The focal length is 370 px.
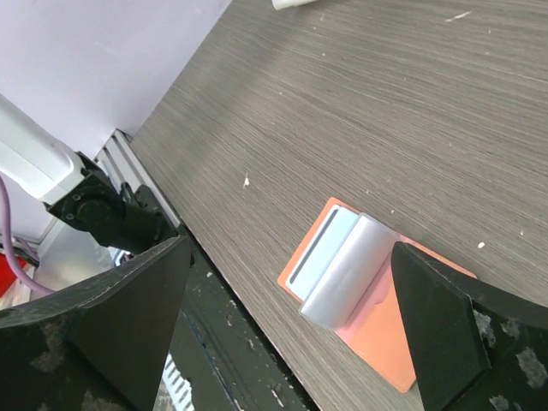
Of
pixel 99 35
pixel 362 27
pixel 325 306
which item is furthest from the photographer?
pixel 99 35

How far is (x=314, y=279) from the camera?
342 mm

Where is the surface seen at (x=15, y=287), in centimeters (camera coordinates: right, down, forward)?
(-51.3, 16.3, 75.9)

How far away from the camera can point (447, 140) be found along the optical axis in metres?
0.325

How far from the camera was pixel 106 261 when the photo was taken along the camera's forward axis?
0.591 m

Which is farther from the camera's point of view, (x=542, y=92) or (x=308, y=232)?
(x=308, y=232)

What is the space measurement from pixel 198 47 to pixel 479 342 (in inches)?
27.37

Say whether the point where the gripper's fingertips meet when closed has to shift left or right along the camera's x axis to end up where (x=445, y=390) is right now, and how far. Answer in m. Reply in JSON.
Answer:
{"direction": "right", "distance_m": 0.040}

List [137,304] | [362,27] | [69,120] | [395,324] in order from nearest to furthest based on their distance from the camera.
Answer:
[137,304] < [395,324] < [362,27] < [69,120]

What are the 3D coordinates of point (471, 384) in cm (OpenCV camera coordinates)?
(4.5, 4.1, 8.1)

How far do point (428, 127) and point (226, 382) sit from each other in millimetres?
321

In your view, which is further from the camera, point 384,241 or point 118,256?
point 118,256

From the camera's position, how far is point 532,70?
30.1 centimetres

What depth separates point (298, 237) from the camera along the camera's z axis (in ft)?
1.273

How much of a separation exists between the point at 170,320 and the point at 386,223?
24.5 cm

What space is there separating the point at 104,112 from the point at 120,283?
708 millimetres

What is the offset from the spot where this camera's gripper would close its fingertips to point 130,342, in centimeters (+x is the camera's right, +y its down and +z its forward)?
(-4.4, 2.0, -4.8)

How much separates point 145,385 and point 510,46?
1.251 feet

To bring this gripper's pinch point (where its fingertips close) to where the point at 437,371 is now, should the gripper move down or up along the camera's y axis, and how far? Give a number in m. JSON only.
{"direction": "down", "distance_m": 0.029}

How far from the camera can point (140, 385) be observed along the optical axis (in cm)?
10.8

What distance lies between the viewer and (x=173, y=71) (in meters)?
0.737

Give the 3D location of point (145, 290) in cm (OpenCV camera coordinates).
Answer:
(-3.8, 2.5, 11.1)

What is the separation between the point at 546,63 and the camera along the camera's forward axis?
296 millimetres

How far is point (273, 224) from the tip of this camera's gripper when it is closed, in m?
0.266

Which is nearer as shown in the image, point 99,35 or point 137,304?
point 137,304

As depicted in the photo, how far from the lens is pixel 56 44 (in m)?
0.618

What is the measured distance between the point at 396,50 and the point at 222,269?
0.316 meters
